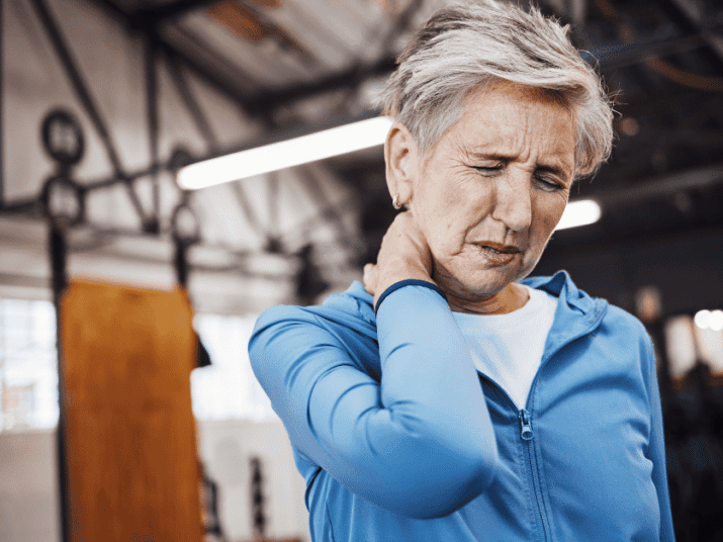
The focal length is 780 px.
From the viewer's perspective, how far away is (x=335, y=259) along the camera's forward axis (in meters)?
10.9

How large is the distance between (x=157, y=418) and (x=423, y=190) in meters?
5.81

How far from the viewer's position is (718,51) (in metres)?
4.53

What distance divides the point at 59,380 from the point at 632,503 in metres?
5.49

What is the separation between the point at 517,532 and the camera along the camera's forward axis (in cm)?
88

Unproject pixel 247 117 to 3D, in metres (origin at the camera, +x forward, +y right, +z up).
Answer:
(10.02, -1.45, 1.94)

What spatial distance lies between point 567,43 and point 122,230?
678cm

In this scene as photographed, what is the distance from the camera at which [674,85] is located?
706 centimetres

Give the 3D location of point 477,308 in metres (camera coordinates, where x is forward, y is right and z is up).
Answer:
(1.04, 0.15, -0.05)

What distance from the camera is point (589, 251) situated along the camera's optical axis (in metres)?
12.0

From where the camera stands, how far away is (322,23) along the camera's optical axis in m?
8.48

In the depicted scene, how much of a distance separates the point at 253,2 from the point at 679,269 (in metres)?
7.12

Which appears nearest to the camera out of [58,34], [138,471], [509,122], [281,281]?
[509,122]

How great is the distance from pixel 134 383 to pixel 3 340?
4.49 ft

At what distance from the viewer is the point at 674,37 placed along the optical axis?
3875 millimetres

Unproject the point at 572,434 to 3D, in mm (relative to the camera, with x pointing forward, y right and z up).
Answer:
(940, 256, -198)

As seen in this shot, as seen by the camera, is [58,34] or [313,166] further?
[313,166]

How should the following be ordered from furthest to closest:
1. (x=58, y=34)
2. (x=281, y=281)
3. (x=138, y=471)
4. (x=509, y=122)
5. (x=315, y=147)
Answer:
(x=281, y=281)
(x=58, y=34)
(x=138, y=471)
(x=315, y=147)
(x=509, y=122)

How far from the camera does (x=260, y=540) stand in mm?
7640

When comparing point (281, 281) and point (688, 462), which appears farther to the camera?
point (281, 281)

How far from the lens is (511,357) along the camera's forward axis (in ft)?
3.36

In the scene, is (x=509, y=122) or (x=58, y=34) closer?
(x=509, y=122)

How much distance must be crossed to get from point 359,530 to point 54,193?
660 centimetres
